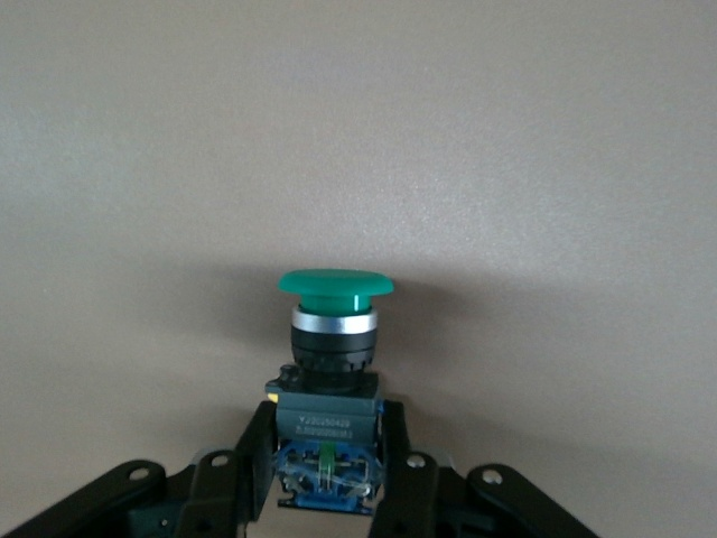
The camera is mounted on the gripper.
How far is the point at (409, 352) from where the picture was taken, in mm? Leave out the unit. 167
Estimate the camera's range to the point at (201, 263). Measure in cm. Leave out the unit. 17.5
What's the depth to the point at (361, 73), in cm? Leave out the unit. 16.7
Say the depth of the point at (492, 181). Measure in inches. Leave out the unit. 6.4
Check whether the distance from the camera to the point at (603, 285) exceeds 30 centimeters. No
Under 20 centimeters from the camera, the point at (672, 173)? Yes
